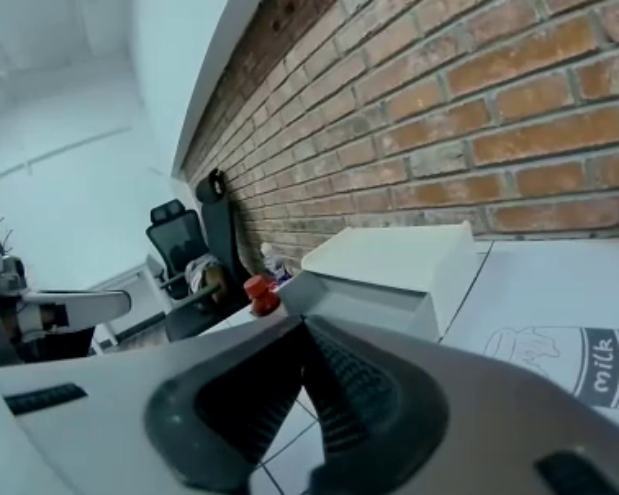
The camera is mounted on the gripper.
The camera depth at the surface at column 230, row 113 is 932 millimeters.
The camera depth at the surface at column 513, row 205 is 330 millimeters.
The camera depth at the surface at column 292, row 228 is 959 millimeters.
